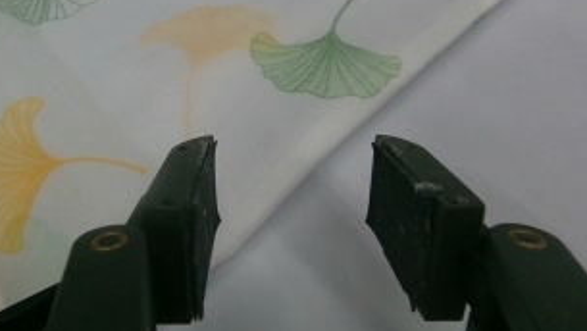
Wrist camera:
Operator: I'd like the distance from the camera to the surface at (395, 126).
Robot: 14.5 cm
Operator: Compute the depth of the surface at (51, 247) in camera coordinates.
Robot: 13.1 cm
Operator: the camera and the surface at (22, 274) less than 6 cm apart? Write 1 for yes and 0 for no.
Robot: 0
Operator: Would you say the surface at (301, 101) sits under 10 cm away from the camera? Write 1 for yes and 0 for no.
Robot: 0
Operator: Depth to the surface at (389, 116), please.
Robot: 14.7 cm
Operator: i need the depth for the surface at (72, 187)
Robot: 14.1 cm
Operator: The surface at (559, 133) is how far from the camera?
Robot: 14.1 cm
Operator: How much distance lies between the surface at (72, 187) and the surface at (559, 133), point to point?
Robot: 16.5 cm
